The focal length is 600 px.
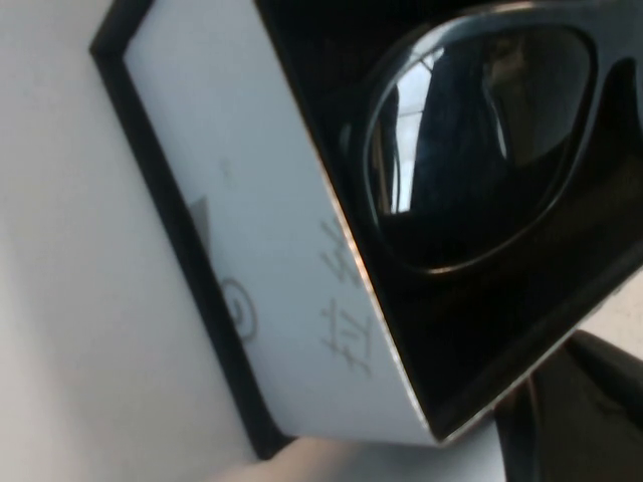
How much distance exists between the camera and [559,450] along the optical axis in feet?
0.243

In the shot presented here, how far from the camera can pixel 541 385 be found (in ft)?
0.299

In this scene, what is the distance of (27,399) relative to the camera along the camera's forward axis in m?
0.097

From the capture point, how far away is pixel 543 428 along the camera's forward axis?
0.080 meters

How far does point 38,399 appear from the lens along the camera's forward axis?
0.322 feet

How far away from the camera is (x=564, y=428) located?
79mm

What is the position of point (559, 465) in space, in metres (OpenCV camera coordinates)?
(0.028, 0.025, 0.071)

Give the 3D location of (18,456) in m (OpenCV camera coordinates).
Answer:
(-0.047, 0.032, 0.095)

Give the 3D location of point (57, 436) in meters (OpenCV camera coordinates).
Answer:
(-0.042, 0.030, 0.098)

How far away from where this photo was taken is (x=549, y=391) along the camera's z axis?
0.089 meters

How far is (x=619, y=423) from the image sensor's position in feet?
0.265

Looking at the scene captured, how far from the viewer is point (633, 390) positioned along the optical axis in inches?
3.48
